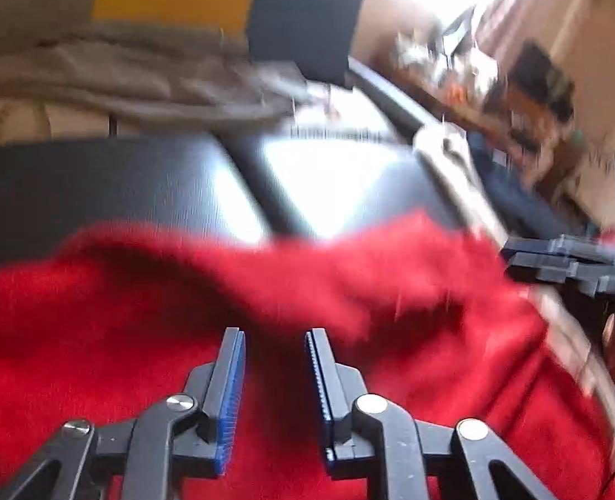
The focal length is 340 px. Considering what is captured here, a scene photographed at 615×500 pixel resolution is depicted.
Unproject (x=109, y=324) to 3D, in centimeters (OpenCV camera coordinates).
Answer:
(-10.0, 3.8, 15.1)

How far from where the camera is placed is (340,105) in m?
0.798

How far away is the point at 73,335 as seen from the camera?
0.457 feet

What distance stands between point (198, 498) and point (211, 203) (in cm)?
22.0

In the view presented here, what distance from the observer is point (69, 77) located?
0.428 m

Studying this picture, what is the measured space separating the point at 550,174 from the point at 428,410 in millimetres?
2780

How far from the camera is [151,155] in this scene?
288 millimetres

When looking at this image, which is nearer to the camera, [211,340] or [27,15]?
[211,340]

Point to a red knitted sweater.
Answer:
[182,336]

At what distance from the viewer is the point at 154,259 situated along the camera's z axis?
0.560 feet

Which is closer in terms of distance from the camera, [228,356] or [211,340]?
[228,356]

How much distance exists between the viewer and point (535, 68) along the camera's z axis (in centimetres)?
183.1

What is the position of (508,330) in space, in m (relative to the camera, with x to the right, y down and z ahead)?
(0.175, 0.069, 0.253)

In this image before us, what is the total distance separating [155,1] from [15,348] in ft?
2.572

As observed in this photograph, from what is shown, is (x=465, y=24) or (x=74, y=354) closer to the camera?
(x=74, y=354)

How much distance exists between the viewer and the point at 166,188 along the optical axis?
0.871ft

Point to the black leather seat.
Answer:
[70,187]

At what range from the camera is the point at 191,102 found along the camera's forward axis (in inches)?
21.60

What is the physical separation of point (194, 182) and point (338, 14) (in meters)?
0.870
